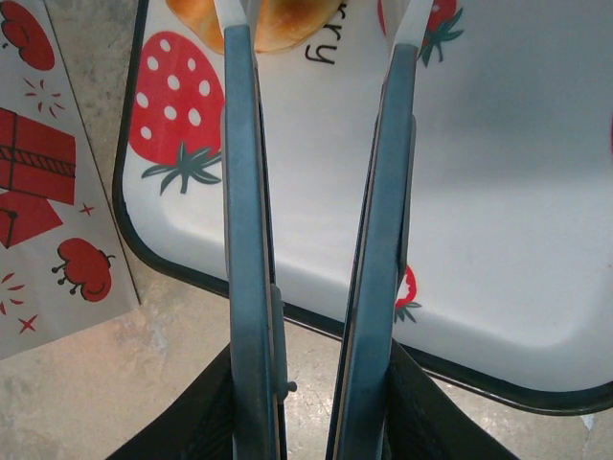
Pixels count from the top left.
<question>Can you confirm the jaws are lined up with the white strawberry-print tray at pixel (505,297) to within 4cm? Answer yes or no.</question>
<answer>No</answer>
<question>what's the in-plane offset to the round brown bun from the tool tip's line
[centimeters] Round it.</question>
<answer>Left: 1cm; up: 8cm</answer>
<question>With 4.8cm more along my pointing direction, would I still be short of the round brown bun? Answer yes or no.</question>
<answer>Yes</answer>
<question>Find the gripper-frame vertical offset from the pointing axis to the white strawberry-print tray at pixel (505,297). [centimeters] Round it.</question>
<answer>Down: 3cm</answer>
